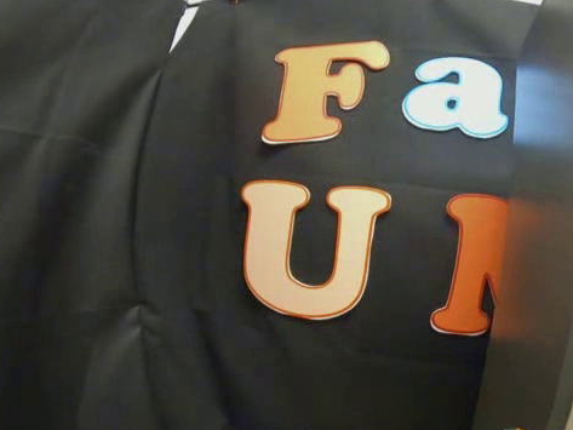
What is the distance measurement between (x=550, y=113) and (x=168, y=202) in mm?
809

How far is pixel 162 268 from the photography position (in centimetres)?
88.9

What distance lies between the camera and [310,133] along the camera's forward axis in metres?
0.856

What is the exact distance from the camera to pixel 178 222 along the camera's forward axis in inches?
35.77

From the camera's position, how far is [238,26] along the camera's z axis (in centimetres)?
100.6

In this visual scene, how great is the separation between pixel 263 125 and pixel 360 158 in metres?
0.257

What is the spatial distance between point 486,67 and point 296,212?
586mm

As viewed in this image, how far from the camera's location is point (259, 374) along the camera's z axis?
80.5 cm

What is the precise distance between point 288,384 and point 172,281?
0.379 metres

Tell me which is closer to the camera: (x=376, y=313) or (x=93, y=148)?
(x=376, y=313)

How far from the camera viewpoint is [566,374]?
0.214m

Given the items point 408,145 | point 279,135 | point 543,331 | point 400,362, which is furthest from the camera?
point 279,135

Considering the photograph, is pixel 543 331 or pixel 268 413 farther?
pixel 268 413

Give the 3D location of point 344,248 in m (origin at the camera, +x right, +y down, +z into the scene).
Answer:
(0.116, 0.077, 0.766)

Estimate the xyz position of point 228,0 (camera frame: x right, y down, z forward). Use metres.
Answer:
(-0.240, -0.753, 1.038)

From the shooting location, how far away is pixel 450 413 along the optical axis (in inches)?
24.67

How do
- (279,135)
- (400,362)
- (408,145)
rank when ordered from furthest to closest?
1. (279,135)
2. (408,145)
3. (400,362)

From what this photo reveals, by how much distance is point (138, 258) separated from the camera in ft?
2.894

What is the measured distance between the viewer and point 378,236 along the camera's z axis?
744mm

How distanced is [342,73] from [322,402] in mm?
849

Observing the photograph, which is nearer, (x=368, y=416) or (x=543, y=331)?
(x=543, y=331)

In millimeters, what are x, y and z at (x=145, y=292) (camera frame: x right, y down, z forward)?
(-346, 192, 872)

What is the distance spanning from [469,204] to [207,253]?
0.593m
